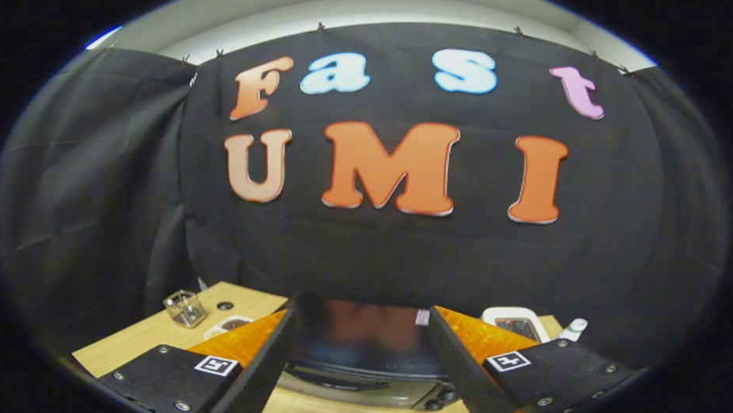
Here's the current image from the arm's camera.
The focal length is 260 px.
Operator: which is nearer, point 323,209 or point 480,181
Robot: Point 480,181.
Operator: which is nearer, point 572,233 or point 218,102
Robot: Point 572,233.
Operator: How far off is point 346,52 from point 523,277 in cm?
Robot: 95.3 cm.
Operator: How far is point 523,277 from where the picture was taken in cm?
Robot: 60.8 cm.
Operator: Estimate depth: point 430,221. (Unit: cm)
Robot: 66.9 cm.
